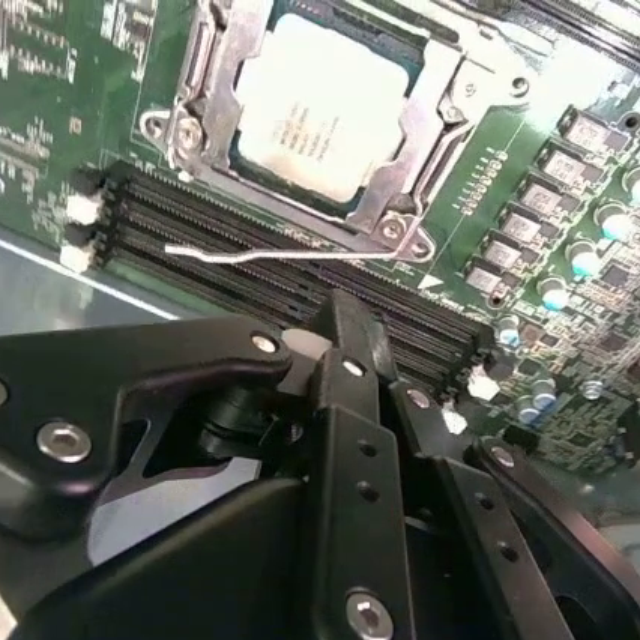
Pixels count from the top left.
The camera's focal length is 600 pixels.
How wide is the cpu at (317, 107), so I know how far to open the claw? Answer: roughly 0.046m
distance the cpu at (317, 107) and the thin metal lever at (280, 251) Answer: roughly 0.053m
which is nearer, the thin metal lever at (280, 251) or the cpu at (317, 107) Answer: the cpu
